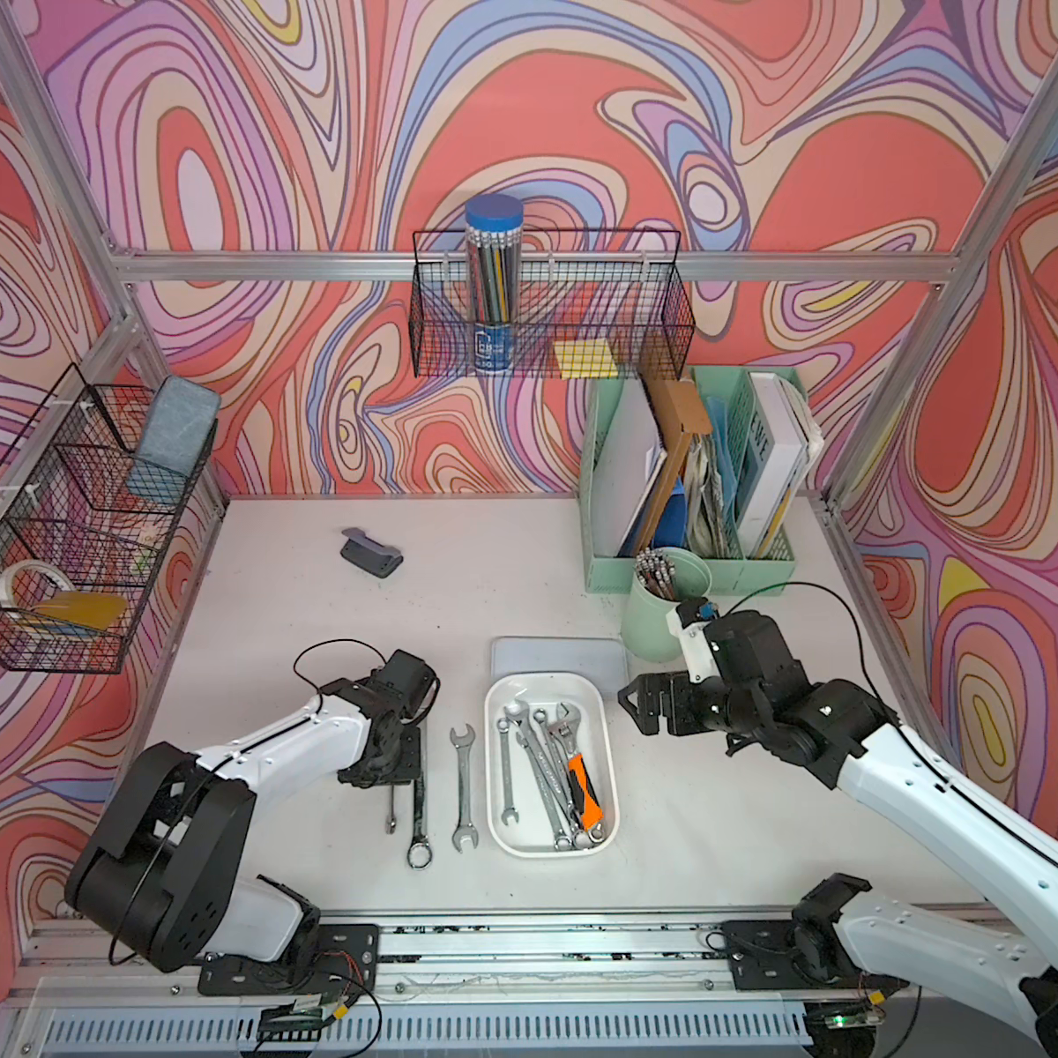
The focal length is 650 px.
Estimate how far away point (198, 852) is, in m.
0.43
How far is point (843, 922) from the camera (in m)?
0.63
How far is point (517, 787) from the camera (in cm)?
87.8
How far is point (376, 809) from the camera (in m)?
0.87
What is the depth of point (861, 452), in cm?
116.6
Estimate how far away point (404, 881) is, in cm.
81.5
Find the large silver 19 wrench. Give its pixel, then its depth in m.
(518, 713), 0.936 m
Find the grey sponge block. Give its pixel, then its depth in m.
(182, 415), 0.823 m
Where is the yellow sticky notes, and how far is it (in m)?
(592, 356), 0.927 m
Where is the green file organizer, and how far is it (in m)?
(719, 461), 0.945 m
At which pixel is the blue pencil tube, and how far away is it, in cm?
(494, 279), 77.0 cm
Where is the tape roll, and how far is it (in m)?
(4, 586), 0.668 m
